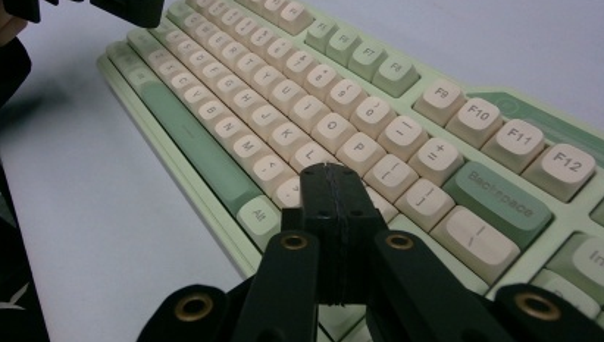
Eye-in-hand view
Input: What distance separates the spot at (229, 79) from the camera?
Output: around 19.4cm
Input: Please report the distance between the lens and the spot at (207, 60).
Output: around 20.9cm
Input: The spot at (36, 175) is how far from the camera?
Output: around 22.0cm
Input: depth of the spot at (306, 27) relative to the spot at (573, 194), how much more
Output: around 8.4cm
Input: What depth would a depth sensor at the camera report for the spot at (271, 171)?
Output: around 15.4cm
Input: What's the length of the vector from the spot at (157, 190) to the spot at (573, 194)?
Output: around 20.8cm
